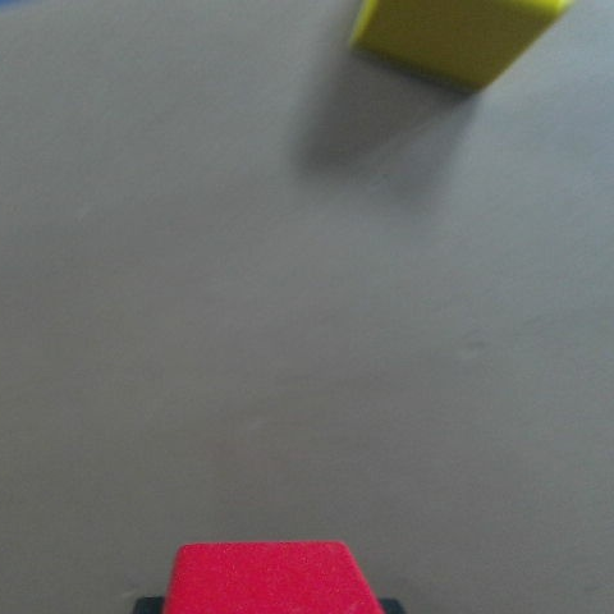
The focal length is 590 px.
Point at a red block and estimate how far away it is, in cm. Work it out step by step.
Position in the image: (265, 576)
Endpoints: (172, 577), (363, 577)
Size in pixels = 363 - 172 = 191 px
Physical size ~ 4.8 cm
Depth = focal length * physical size / size in pixels = 590 * 4.8 / 191 = 14.8 cm
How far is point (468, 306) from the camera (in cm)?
20.2
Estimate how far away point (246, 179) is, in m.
0.203
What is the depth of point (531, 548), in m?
0.197
